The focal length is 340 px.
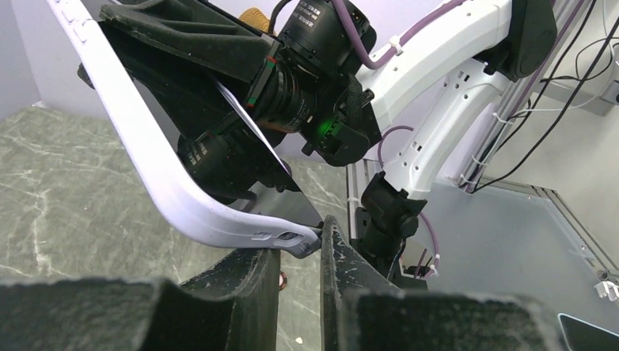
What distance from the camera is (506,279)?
1.966 feet

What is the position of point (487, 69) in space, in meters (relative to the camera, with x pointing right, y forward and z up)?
(0.211, 0.399, 0.125)

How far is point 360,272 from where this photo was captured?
3.26 inches

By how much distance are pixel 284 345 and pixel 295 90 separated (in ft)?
0.74

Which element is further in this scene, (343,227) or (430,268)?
(343,227)

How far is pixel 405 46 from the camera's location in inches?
13.32

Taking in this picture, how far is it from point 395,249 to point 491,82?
277 millimetres

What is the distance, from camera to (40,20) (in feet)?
2.23

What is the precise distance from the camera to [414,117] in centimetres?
75.5

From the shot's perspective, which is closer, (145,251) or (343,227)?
(145,251)

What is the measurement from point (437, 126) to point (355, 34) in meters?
0.23

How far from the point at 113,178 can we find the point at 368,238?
1.502 ft

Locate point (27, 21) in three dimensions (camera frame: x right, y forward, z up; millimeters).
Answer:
(-553, 681, 301)

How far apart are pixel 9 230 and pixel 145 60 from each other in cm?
50.5

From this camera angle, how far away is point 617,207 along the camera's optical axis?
1067 mm

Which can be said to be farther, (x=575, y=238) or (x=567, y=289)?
(x=575, y=238)

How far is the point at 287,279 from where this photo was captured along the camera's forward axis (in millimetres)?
81

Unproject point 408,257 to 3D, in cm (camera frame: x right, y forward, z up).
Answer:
(17.4, 59.6, -14.4)

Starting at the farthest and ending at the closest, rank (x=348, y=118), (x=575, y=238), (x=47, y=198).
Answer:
(x=575, y=238) → (x=47, y=198) → (x=348, y=118)

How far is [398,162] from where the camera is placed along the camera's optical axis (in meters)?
0.49

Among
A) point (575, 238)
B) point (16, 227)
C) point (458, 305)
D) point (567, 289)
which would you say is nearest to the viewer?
point (458, 305)

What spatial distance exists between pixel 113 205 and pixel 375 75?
0.47m

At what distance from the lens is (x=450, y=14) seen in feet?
1.12
